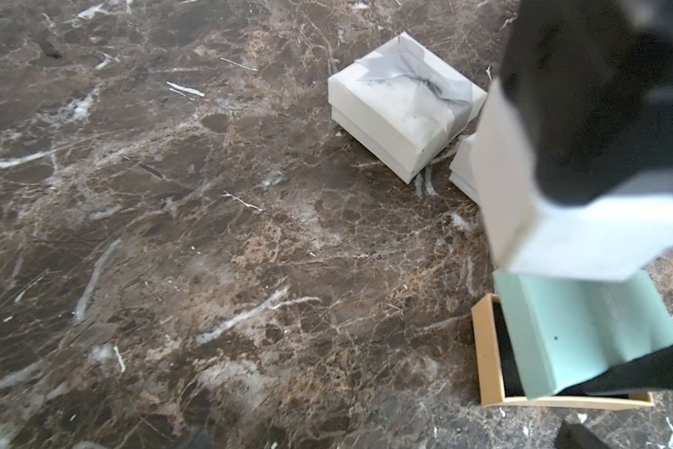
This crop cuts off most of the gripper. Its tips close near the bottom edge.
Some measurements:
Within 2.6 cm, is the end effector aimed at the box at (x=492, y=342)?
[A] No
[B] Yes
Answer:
[A] No
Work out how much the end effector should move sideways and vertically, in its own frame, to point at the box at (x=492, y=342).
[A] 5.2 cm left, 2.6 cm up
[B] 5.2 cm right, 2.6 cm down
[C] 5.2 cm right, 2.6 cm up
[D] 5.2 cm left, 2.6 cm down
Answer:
[B] 5.2 cm right, 2.6 cm down
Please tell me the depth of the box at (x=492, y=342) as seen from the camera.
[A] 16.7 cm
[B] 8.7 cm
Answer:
[A] 16.7 cm
